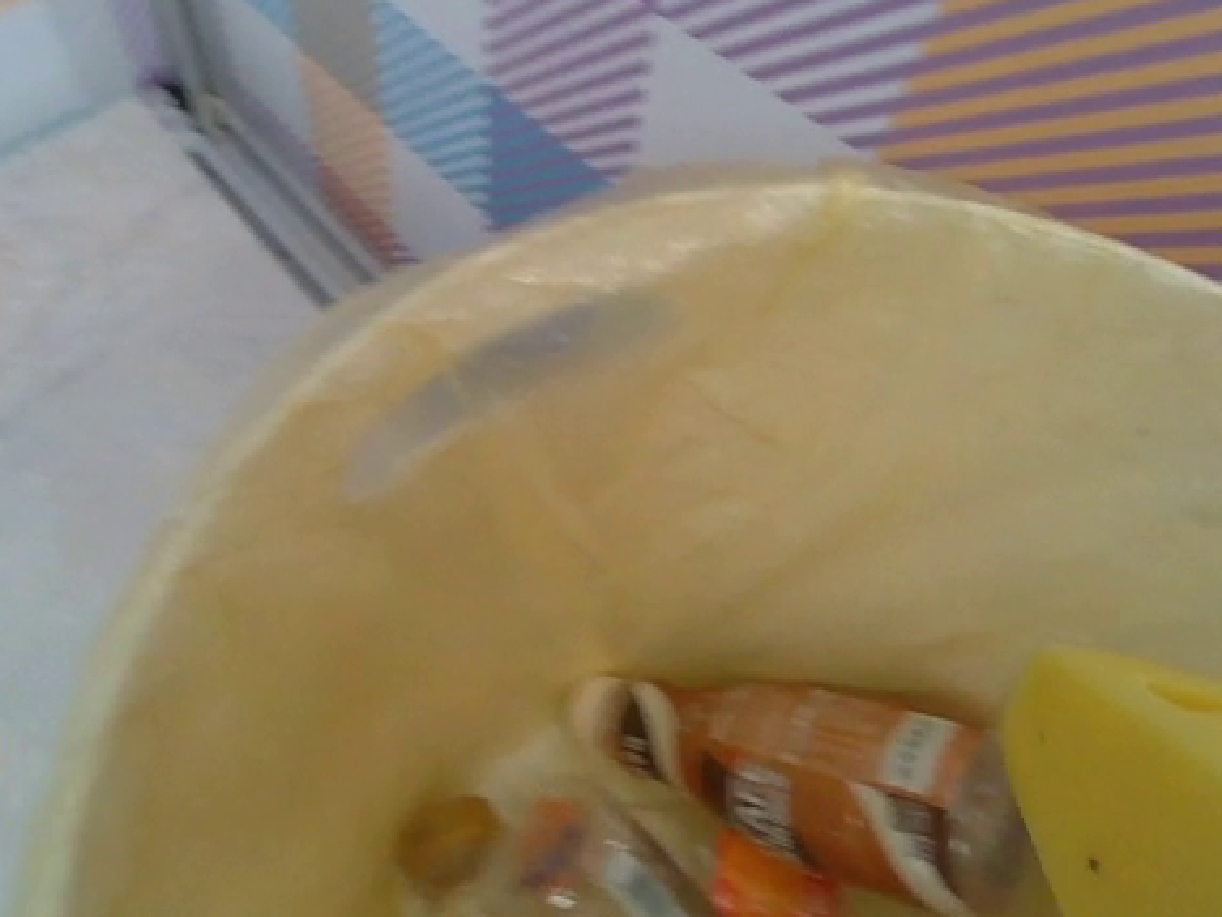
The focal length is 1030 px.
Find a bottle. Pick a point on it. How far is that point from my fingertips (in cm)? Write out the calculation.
Where the fingertips would meet: pixel (492, 706), depth ~ 9.3 cm
Bottle: pixel (873, 792), depth ~ 28.4 cm
Ahead = object depth - fingertip depth = 28.4 - 9.3 = 19.1 cm
Right of the fingertips ~ 10.9 cm
Down from the fingertips ~ 9.7 cm
Distance = sqrt(ahead**2 + right**2 + down**2) = sqrt(19.1**2 + 10.9**2 + 9.7**2) = 24.0 cm
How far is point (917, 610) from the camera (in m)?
0.306
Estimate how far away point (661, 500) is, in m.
0.302
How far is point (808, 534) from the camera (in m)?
0.303
